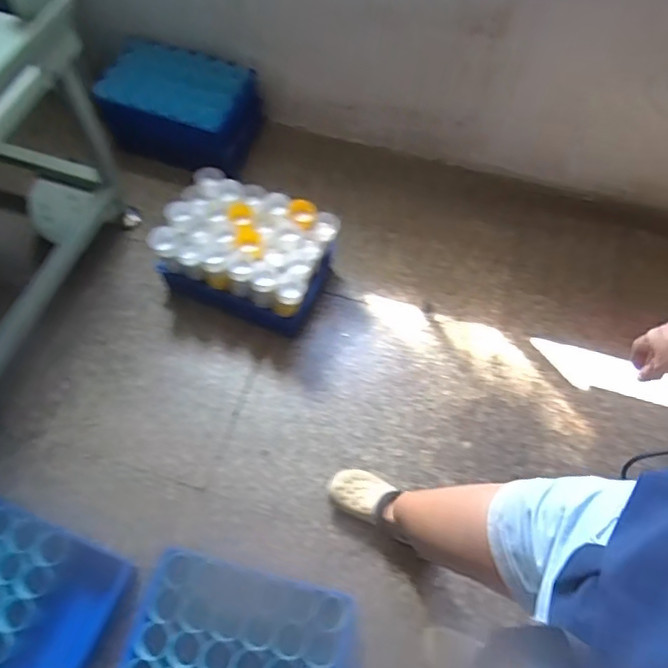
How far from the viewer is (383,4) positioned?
129.5cm

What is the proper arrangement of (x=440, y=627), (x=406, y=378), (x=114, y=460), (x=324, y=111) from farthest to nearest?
(x=324, y=111) → (x=406, y=378) → (x=114, y=460) → (x=440, y=627)

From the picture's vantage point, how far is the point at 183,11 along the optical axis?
1417 mm

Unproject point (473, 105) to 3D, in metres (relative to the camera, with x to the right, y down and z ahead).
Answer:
(0.364, -0.596, 1.455)

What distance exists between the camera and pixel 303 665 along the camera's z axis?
1.058 m

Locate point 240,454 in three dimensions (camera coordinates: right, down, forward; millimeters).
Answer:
(-218, 281, 1299)

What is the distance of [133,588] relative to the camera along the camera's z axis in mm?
1162

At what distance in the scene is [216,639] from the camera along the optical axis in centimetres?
106.2

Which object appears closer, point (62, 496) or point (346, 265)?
point (62, 496)

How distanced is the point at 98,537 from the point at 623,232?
1487 mm

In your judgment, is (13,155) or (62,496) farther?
(13,155)

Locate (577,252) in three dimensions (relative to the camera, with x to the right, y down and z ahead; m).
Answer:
(0.665, -0.223, 1.524)

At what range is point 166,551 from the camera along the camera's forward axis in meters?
1.113

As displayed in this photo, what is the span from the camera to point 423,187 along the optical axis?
1638 mm

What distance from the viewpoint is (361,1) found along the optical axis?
4.278 ft

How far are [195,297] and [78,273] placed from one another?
1.091 feet

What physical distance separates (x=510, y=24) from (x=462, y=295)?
2.110ft

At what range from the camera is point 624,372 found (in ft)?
4.583

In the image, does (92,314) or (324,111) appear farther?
(324,111)

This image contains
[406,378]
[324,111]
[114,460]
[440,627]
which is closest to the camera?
[440,627]

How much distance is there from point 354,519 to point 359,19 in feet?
3.871

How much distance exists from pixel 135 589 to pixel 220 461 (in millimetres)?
309

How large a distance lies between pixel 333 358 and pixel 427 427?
0.946 feet
